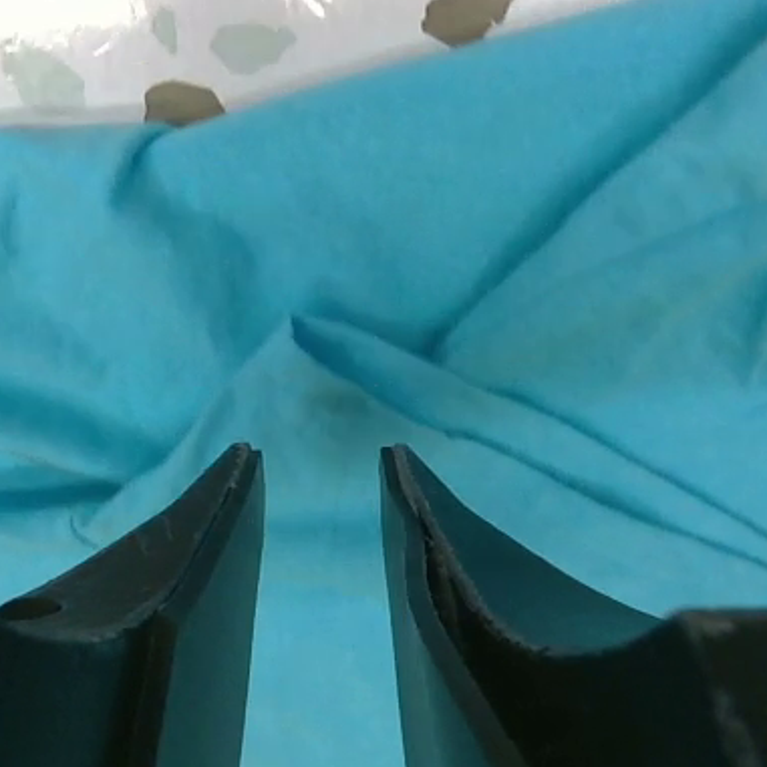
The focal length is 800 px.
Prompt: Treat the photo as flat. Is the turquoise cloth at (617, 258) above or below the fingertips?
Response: above

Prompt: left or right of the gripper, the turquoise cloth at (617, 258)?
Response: right

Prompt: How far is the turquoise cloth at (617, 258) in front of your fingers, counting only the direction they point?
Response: 3.3 cm

